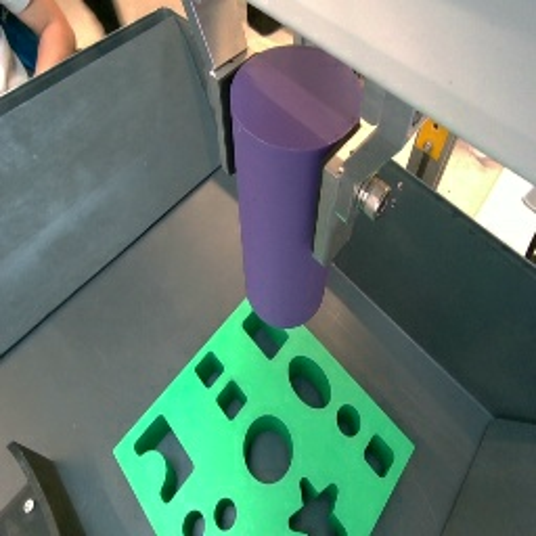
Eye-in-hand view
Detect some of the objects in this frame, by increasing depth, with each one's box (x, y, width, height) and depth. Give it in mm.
black plastic bracket: [0, 442, 84, 94]; 318 mm
green shape sorting board: [115, 302, 297, 234]; 392 mm

